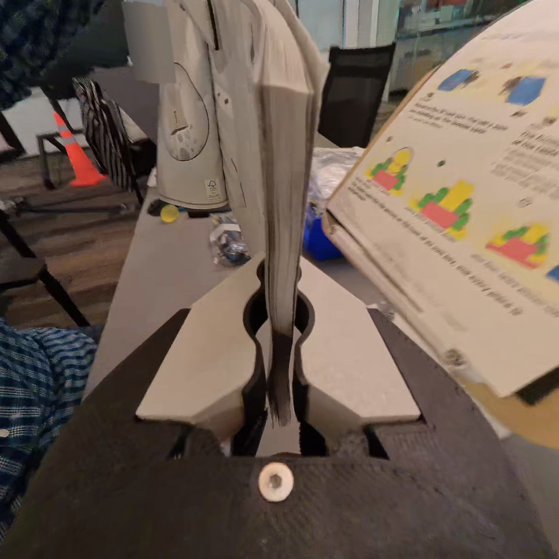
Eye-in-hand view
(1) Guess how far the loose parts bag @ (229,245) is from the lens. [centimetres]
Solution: 63.2 cm.
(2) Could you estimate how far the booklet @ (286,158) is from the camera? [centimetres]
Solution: 6.4 cm.
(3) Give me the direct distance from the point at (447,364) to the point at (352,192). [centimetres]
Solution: 22.5 cm.
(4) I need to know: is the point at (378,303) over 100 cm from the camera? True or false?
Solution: False.
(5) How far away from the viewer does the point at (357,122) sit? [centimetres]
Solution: 118.8 cm.
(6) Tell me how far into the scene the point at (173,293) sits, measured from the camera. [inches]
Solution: 22.2 in.
